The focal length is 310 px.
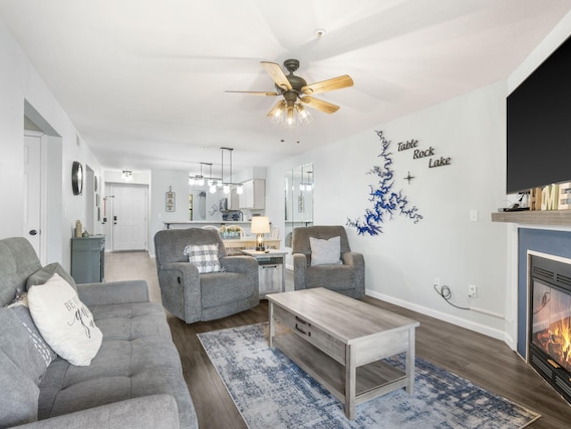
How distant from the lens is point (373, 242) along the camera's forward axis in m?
4.39

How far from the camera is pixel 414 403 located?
6.19 ft

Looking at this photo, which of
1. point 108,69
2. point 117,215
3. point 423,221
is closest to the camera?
point 108,69

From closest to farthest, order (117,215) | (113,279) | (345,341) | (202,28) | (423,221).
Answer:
1. (345,341)
2. (202,28)
3. (423,221)
4. (113,279)
5. (117,215)

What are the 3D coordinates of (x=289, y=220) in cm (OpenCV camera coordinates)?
(9, 13, 696)

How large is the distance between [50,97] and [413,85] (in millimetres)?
3590

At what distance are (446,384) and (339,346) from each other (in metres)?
0.88

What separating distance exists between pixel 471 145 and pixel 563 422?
7.78 feet

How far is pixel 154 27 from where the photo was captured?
2.10m

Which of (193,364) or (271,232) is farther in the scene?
(271,232)

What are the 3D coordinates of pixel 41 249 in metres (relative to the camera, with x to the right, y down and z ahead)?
(-2.72, 0.39, 3.56)

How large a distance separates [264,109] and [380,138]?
66.1 inches

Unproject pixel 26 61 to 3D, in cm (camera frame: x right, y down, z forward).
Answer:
(-207, -122, 256)

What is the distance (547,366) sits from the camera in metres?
2.10

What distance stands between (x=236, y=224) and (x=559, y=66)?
6.38 meters

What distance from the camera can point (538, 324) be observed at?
2.31 metres

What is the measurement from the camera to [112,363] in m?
1.44

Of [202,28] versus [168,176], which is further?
[168,176]

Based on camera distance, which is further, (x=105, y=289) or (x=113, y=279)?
(x=113, y=279)

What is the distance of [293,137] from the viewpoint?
4897 millimetres

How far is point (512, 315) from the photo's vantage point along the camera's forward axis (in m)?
2.70

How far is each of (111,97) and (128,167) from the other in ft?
16.5

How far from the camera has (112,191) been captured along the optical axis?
9.41 m
